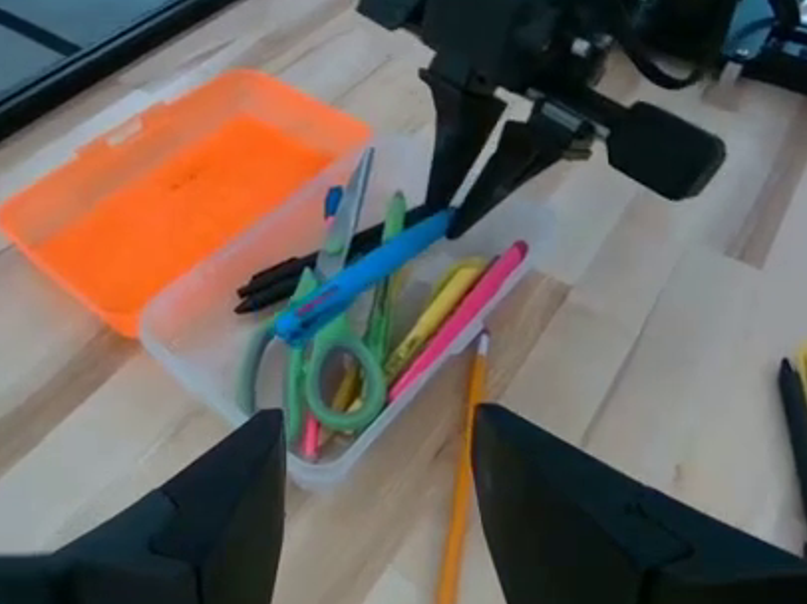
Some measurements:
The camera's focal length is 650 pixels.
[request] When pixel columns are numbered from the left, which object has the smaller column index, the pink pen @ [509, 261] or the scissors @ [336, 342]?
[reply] the scissors
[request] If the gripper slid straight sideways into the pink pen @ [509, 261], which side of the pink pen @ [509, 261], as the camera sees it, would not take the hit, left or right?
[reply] right
